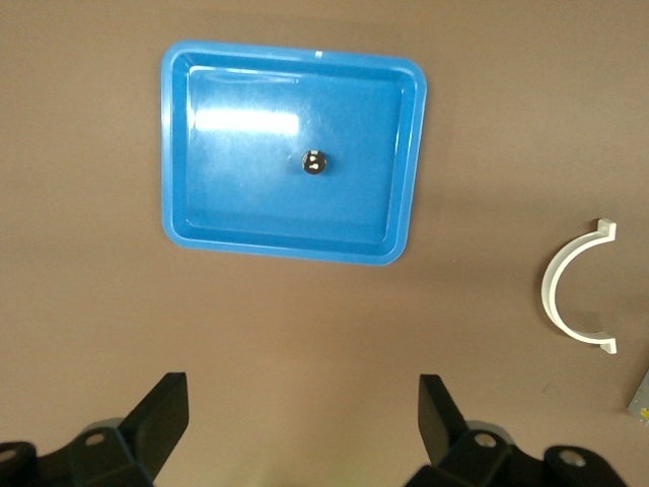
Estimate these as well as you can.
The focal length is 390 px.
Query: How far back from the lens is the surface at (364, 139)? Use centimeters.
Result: I'd say 52.7 centimeters.
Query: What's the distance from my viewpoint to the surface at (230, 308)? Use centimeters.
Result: The depth is 59.0 centimeters.
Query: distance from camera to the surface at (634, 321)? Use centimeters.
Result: 57.9 centimeters.
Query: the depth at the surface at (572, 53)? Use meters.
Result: Somewhere near 0.496 meters.
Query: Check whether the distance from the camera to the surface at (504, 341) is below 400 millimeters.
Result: no
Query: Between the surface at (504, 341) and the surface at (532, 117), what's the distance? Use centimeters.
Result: It's about 32.3 centimeters.
